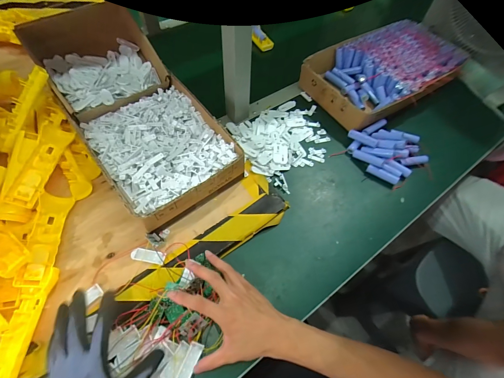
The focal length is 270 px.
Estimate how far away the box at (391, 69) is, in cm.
68.6
